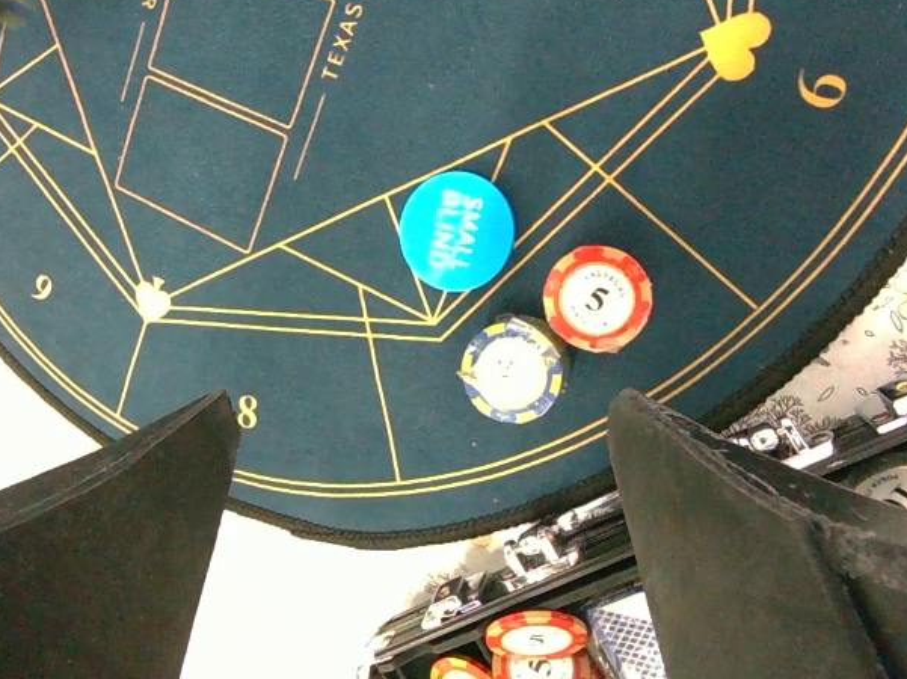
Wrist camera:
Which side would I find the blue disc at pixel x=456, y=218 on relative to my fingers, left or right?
The lateral correction needed for the blue disc at pixel x=456, y=218 is to the right.
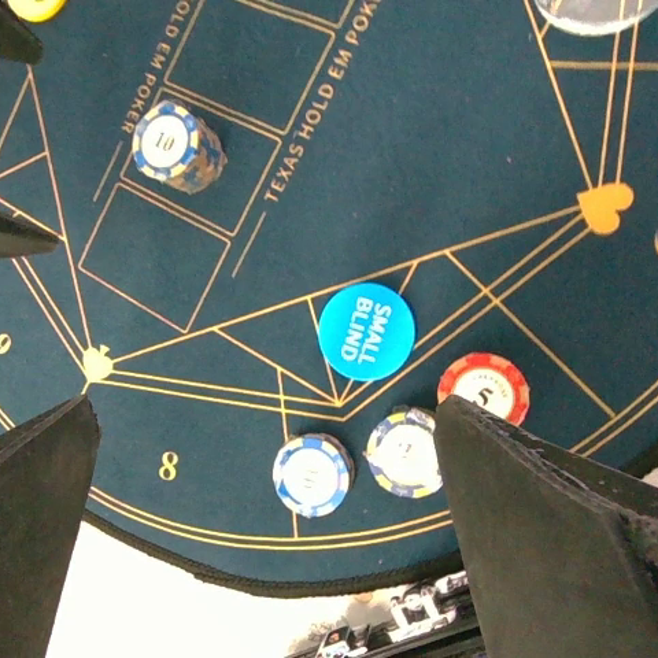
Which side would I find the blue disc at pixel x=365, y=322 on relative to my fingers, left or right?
The lateral correction needed for the blue disc at pixel x=365, y=322 is to the right.
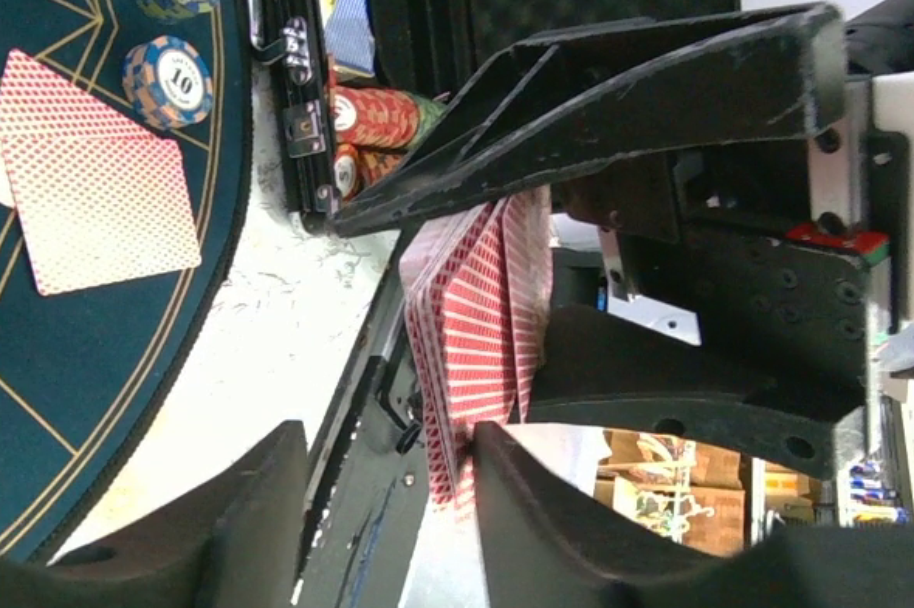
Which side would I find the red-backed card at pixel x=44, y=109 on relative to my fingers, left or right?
The lateral correction needed for the red-backed card at pixel x=44, y=109 is to the left.
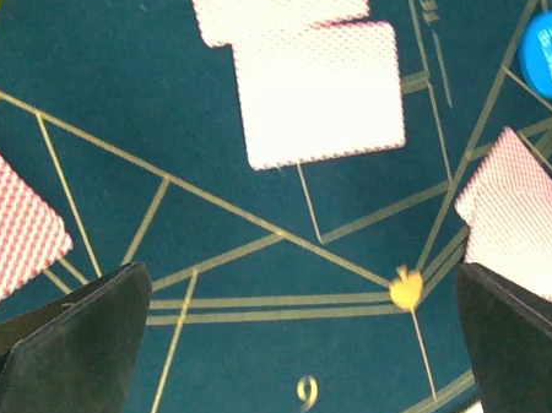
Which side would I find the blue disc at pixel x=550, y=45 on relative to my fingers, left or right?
The lateral correction needed for the blue disc at pixel x=550, y=45 is to the right.
